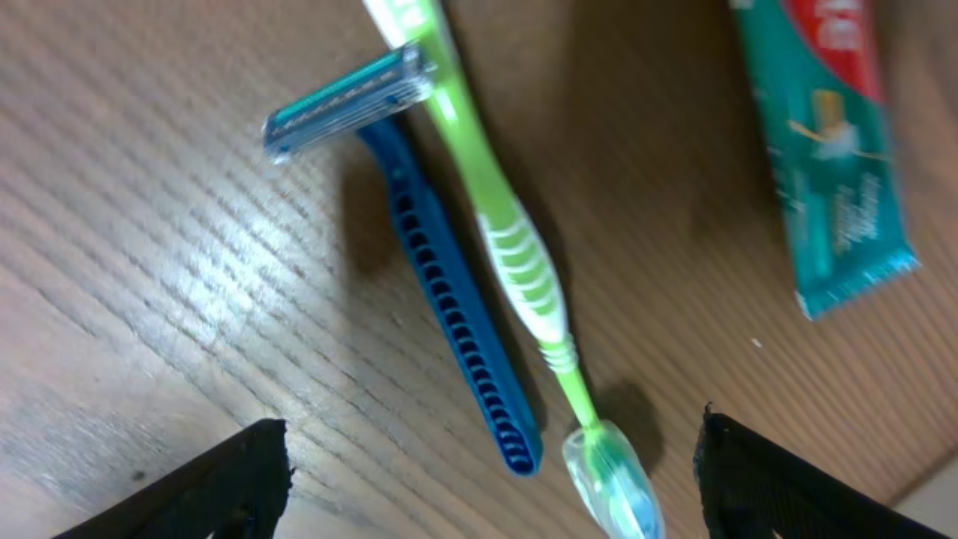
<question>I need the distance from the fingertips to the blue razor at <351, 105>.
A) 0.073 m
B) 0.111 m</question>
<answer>A</answer>
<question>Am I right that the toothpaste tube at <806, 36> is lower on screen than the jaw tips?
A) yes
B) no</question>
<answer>B</answer>
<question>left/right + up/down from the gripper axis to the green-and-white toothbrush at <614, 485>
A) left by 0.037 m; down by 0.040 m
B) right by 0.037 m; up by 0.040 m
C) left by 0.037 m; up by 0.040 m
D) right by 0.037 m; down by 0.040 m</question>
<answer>D</answer>
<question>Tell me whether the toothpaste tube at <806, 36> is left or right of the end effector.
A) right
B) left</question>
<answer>A</answer>
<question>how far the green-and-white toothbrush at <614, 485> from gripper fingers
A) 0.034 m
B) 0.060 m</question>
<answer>B</answer>
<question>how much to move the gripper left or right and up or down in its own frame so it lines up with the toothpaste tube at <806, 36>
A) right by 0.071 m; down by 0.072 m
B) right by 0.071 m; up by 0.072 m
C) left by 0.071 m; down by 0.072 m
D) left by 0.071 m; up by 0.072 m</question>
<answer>B</answer>
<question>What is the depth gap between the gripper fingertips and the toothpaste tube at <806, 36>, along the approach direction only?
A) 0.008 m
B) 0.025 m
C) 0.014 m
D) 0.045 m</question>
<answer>D</answer>
